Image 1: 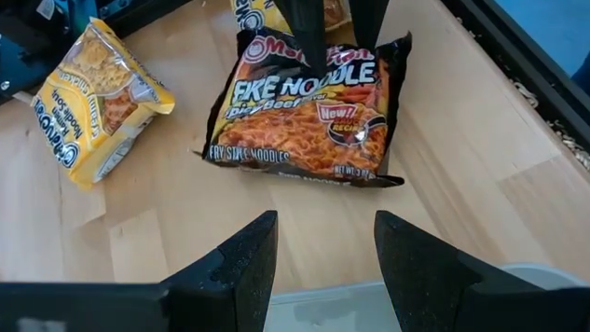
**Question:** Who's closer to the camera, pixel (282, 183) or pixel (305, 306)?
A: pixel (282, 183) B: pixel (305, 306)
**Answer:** B

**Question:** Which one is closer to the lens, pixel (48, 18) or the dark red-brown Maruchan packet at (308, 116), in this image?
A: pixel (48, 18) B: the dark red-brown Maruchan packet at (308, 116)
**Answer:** B

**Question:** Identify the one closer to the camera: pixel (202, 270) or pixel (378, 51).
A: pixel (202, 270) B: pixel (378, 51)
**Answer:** A

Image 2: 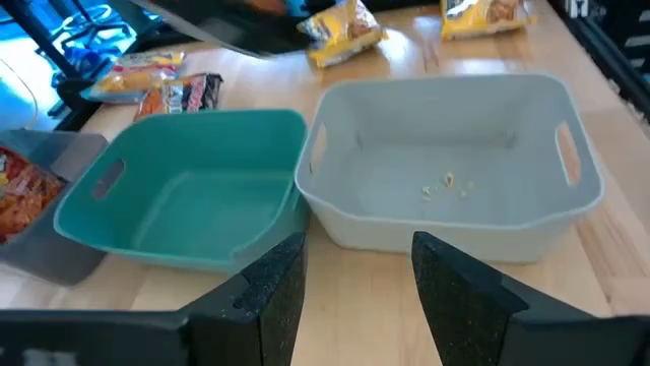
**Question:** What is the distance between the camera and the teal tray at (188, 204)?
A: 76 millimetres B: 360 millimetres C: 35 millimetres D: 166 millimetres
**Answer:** B

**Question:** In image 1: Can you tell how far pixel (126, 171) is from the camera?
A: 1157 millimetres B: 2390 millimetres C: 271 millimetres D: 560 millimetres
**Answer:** C

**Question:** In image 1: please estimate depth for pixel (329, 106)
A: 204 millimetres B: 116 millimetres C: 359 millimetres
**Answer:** A

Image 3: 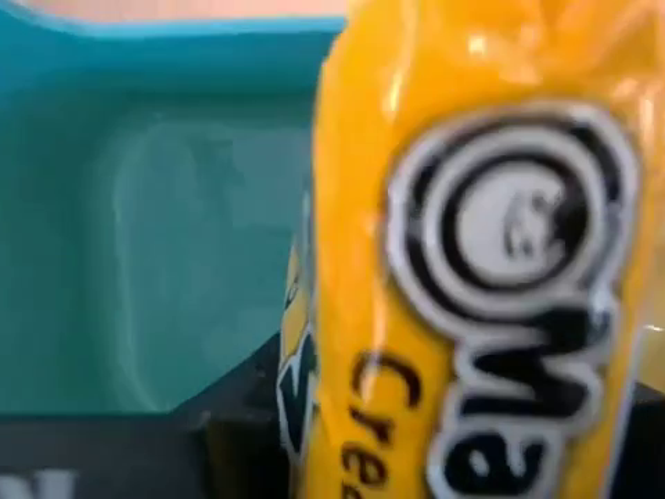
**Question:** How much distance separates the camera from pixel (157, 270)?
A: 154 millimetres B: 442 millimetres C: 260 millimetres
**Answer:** A

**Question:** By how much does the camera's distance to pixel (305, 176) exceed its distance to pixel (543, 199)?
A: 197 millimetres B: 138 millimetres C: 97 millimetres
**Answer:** C

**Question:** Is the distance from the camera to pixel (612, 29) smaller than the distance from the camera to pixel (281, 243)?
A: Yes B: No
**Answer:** A

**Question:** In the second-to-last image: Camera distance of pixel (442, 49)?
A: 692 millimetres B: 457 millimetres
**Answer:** B

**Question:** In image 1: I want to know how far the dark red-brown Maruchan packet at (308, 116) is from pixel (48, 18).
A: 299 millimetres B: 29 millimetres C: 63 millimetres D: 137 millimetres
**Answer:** A

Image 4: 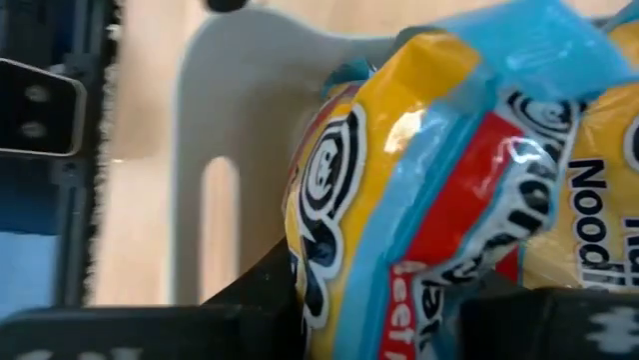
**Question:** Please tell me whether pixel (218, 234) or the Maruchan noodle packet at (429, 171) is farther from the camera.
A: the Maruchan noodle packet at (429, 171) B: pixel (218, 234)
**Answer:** B

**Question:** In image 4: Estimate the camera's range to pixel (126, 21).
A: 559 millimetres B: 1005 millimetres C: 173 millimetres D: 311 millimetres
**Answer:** C

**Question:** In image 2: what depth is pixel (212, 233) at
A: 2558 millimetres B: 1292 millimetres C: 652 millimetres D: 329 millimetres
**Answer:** D

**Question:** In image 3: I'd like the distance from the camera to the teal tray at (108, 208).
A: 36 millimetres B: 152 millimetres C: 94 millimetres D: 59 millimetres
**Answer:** B

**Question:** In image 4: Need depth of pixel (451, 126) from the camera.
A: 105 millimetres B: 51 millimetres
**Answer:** B

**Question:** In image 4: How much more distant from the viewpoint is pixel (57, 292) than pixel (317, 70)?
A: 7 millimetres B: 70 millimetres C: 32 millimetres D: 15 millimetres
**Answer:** B

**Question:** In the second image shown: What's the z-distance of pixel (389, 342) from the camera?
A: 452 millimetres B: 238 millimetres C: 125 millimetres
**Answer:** B

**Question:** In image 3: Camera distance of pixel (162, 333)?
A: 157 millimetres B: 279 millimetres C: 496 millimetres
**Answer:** A

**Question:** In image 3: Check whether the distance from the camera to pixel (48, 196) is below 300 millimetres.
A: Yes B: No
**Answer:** A

